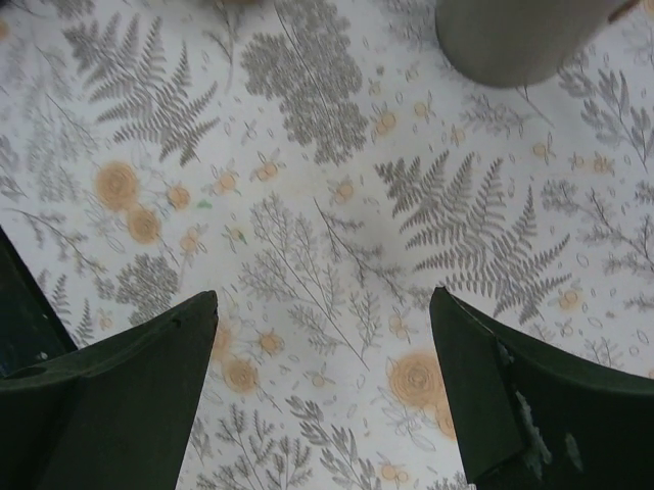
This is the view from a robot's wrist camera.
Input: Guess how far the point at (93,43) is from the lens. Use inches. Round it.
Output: 13 inches.
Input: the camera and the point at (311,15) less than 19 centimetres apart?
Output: No.
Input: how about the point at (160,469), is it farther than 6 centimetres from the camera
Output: Yes.
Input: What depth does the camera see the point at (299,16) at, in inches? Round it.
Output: 12 inches.
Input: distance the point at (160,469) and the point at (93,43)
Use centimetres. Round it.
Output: 36 centimetres.
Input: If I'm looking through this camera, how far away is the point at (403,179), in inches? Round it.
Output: 12 inches.
